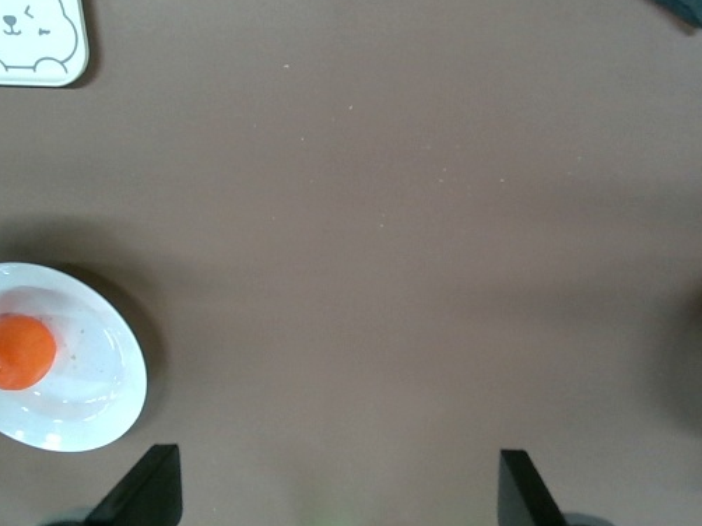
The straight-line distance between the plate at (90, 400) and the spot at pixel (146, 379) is 0.095 meters.
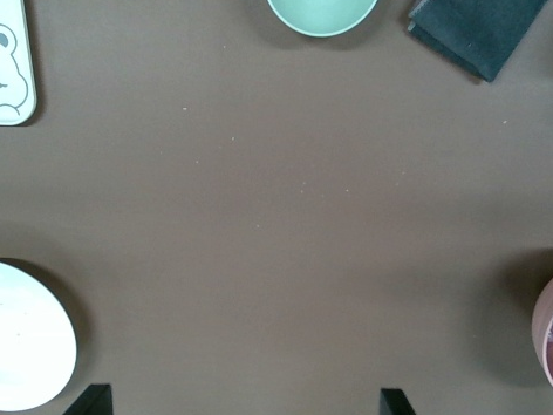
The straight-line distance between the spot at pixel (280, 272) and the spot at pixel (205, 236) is 0.107 meters.
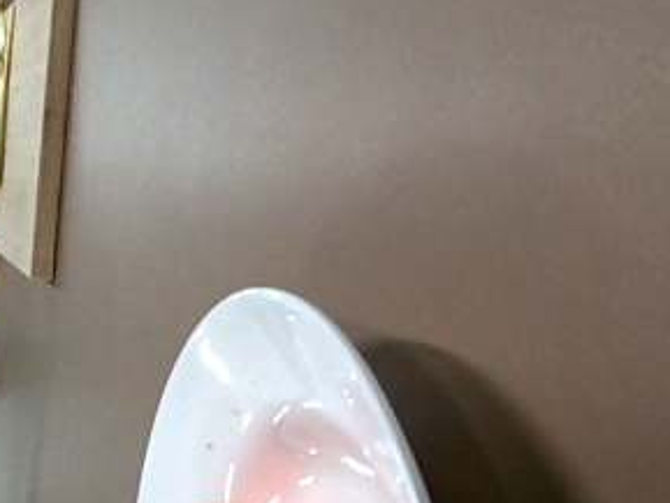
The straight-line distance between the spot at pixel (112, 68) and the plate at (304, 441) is 0.395 meters.
